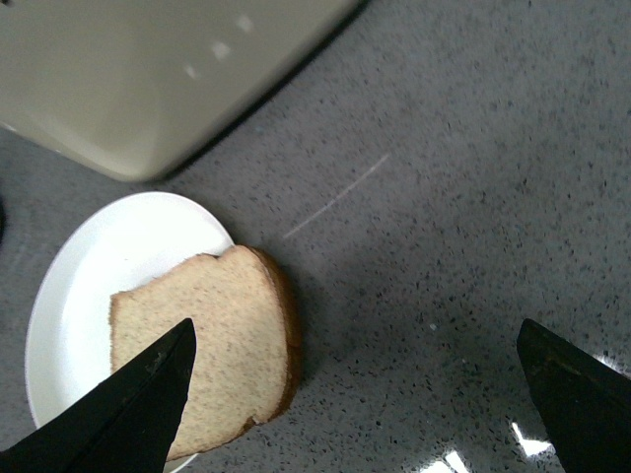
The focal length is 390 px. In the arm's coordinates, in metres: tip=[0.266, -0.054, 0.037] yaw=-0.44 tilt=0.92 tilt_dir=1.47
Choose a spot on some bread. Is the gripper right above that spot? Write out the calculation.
Bread: pixel (235, 295)
Going straight down, the gripper lands at: (420, 352)
Error right in the image ≈ -0.088 m
Error up in the image ≈ 0.028 m
Image right, in the arm's axes = (cos(yaw), sin(yaw)) = (cos(-0.44), sin(-0.44)) = (0.905, -0.426)
Image up, in the arm's axes = (-sin(yaw), cos(yaw)) = (0.426, 0.905)
Move = error right × image right + error up × image up = -0.088 × (0.905, -0.426) + 0.028 × (0.426, 0.905) = (-0.068, 0.063) m
New position = tip + move = (0.266, -0.054) + (-0.068, 0.063) = (0.198, 0.009) m
Distance to move = √((-0.068)² + 0.063²) = 0.093 m
Lined up (within 0.02 m)? 0.093 ≥ 0.02, so no
